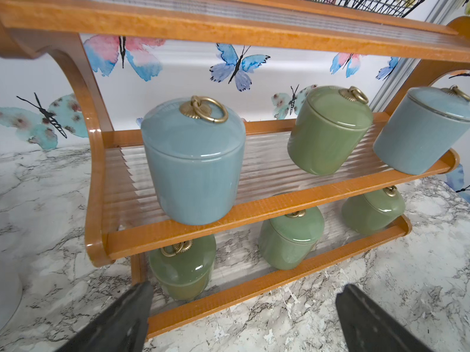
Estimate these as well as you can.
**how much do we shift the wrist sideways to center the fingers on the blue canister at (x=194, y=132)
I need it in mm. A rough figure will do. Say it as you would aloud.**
left by thirty-one millimetres

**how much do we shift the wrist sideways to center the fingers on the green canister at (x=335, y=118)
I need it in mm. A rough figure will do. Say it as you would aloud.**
right by ninety-three millimetres

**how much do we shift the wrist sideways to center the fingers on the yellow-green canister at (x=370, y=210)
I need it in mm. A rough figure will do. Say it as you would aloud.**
right by two hundred twelve millimetres

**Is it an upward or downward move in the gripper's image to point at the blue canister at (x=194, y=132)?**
up

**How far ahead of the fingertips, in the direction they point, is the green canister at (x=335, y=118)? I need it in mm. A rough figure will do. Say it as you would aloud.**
one hundred forty-one millimetres

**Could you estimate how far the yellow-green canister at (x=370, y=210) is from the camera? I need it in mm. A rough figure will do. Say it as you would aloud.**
three hundred twenty-nine millimetres

